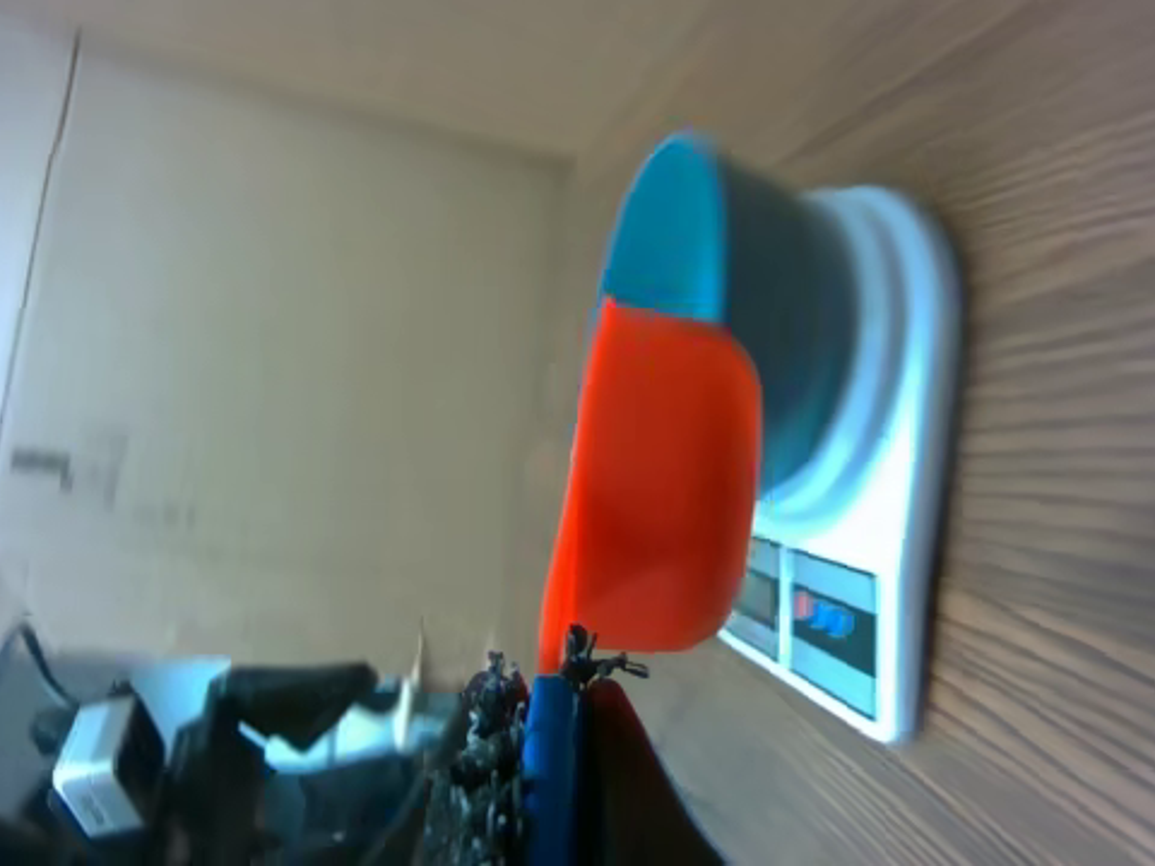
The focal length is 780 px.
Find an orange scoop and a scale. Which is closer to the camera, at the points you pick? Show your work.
Orange scoop: pixel (638, 520), depth ~ 12.3 cm
Scale: pixel (831, 609), depth ~ 31.8 cm
Comparison: 12.3 < 31.8
Closer: orange scoop
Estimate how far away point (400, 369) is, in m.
1.069
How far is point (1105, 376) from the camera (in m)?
0.234
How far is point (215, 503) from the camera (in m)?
1.032
